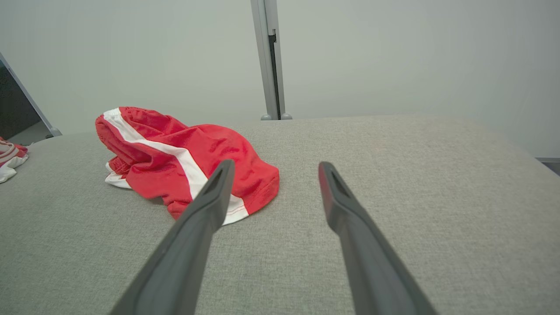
Distance of the spot at pixel (206, 107) from the lens, in centimeters? Tell me briefly.

Estimated at 74.6 cm.

How far off is the spot at pixel (167, 61) from whoever took this picture, in centimeters? Tell me briefly.

About 66.7 cm from the camera.

The spot at pixel (512, 112) — depth, in centimeters? Tell me briefly.

Roughly 62.3 cm from the viewpoint.

Estimate depth: the spot at pixel (192, 29). Report lengths in centimeters. Tell me briefly.

Roughly 60.7 cm.

Can you tell if the spot at pixel (351, 34) is more than 100 cm away from the camera? Return a boolean.

false

For the log: distance between the spot at pixel (192, 29) and the spot at pixel (206, 107), in centimeters? Answer in a sentence.

The distance is about 24.0 cm.

Could you check if the spot at pixel (386, 65) is closer to the camera than 99 cm? Return a boolean.

true

